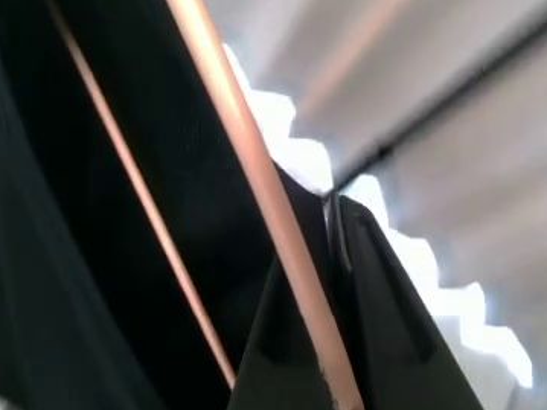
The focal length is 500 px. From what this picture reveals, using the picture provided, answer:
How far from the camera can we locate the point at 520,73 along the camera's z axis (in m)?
0.91

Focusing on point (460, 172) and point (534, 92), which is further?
point (460, 172)

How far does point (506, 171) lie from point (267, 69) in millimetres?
652

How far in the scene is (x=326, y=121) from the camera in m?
1.30

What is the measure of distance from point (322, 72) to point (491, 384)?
0.99 meters

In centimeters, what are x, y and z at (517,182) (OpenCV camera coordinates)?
(52.6, -4.9, 105.2)

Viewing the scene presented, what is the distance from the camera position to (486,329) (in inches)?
55.80

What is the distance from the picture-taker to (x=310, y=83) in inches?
50.52

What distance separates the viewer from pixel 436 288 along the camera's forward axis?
137.5 cm

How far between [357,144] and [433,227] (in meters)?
0.30

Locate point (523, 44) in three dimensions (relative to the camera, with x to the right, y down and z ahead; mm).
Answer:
(447, -286, 879)

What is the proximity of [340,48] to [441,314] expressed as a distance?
30.67 inches

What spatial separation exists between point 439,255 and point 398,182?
0.799 feet

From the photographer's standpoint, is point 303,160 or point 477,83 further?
point 303,160

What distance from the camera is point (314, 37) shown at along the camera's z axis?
1.18 meters

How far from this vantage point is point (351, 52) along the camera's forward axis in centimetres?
113.0

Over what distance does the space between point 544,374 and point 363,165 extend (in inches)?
31.45

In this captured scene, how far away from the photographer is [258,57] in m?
1.31

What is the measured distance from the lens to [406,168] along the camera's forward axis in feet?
4.09

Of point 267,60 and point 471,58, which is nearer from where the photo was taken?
point 471,58

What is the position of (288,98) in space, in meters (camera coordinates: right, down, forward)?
(0.043, -0.291, 1.363)
